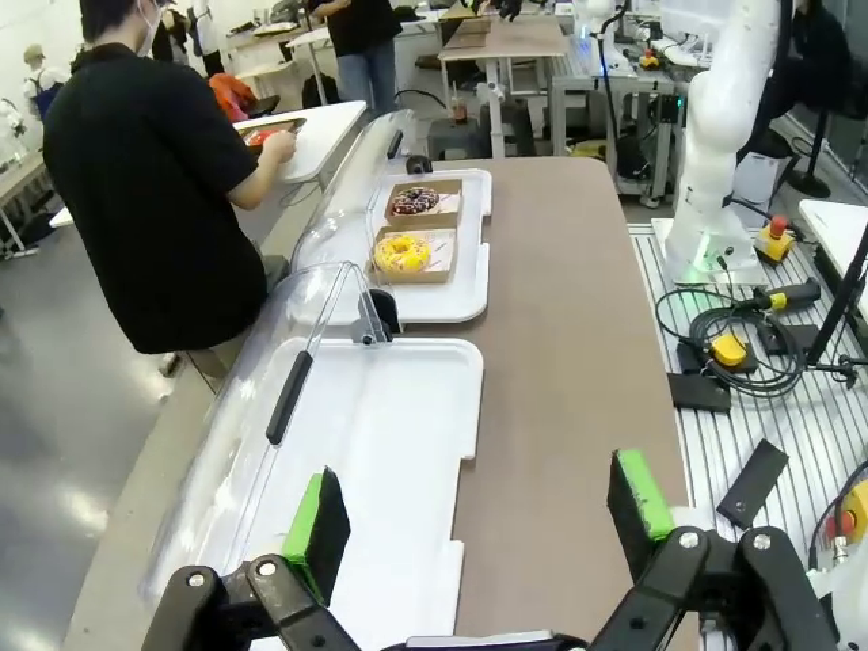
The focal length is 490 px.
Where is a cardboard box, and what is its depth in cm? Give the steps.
Position in the image: (444, 213)
Opposite edges: (387, 203), (460, 203)
Size in pixels = 460 − 387 = 73 px
True size ≈ 14.0 cm
Depth = focal length × true size / size in pixels = 490 × 14.0 / 73 = 94.0 cm
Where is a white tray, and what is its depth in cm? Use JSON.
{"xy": [393, 423], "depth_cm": 59.0}
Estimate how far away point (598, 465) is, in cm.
52.5
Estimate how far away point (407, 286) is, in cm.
76.6
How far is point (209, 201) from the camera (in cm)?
83.8
